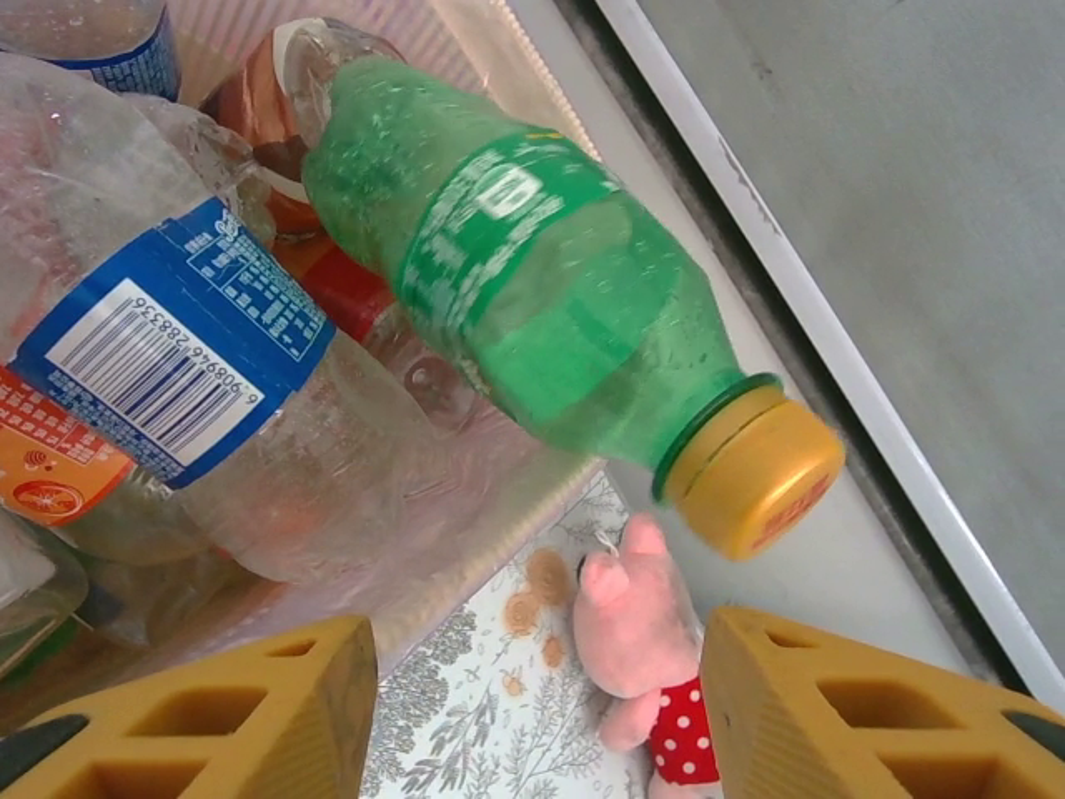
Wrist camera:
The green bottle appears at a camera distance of 4.9 inches.
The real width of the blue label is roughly 2.1 inches.
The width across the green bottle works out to 2.0 inches.
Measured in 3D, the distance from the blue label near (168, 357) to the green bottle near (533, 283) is 2.9 inches.
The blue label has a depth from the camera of 5.1 inches.
